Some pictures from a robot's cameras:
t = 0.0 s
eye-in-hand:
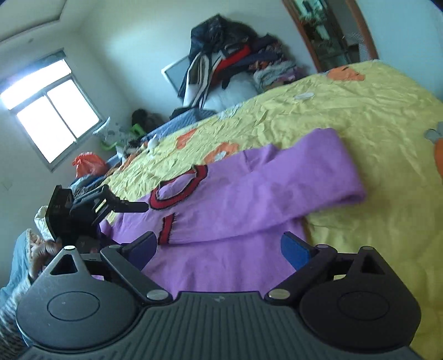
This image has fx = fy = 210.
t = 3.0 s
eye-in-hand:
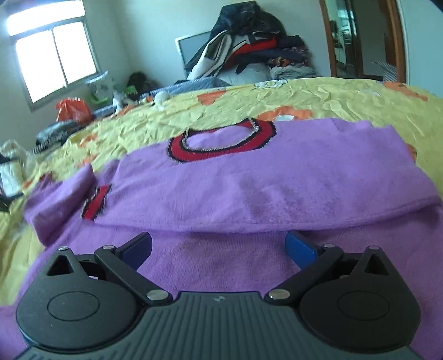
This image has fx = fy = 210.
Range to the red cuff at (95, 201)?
Roughly 0.24 m from the viewpoint.
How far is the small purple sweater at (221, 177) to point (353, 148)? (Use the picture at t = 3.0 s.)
Looks like 0.16 m.
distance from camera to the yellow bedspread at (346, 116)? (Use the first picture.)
I'd estimate 0.31 m.
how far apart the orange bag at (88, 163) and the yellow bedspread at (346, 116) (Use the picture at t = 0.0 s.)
About 1.86 m.
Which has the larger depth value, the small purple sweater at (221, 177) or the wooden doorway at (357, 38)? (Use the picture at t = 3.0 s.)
I'd go with the wooden doorway.
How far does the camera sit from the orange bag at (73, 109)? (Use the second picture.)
1.22 m.
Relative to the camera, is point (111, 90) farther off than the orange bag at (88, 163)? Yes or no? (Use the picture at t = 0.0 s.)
Yes
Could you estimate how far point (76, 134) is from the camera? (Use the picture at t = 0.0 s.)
Estimated at 2.16 m.
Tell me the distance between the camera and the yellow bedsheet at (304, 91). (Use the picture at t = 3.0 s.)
It's roughly 0.44 m from the lens.
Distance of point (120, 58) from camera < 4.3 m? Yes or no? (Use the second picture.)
Yes
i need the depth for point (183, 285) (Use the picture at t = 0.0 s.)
The camera is 0.24 m from point (183, 285).
